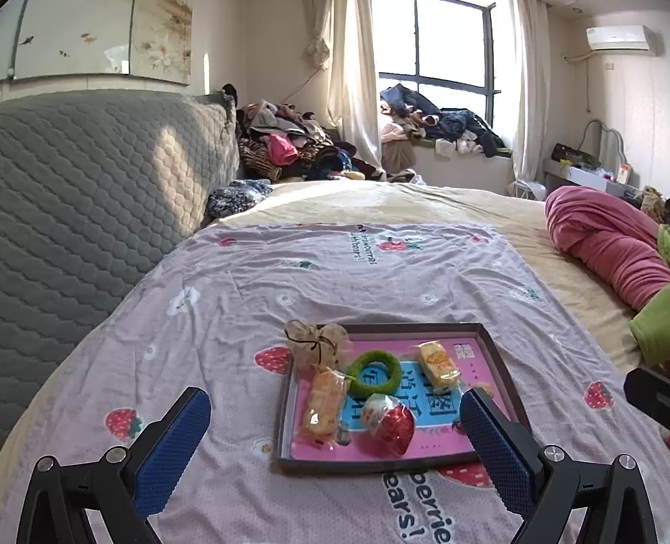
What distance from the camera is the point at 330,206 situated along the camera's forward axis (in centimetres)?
116.8

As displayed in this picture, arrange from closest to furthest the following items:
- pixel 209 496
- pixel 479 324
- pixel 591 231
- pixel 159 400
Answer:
pixel 209 496, pixel 159 400, pixel 479 324, pixel 591 231

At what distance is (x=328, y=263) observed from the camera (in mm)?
688

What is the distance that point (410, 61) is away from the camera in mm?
2685

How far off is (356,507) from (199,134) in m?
1.39

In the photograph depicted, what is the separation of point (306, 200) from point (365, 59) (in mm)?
1732

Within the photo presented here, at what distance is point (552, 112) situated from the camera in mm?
2163

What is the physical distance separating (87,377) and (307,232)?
66.3 centimetres

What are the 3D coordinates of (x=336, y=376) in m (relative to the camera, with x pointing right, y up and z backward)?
(0.002, -0.127, -0.350)

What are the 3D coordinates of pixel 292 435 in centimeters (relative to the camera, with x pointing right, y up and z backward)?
(-5.1, -19.1, -31.3)

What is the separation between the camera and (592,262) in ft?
2.18

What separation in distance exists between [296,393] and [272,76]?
2675mm

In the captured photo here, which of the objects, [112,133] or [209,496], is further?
[112,133]

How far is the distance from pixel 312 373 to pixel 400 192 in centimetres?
116.6

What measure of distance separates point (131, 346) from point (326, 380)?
0.36 metres

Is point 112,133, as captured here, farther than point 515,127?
No

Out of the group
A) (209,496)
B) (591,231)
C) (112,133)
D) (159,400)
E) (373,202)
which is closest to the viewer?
(209,496)

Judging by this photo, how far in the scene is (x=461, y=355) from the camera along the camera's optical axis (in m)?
0.42

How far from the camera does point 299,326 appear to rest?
0.42 m

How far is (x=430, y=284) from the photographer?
1.944 ft

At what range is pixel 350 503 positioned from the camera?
0.24 metres

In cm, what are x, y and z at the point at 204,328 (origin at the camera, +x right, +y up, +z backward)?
(-23.4, -9.6, -49.3)

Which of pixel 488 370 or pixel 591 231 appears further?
pixel 591 231
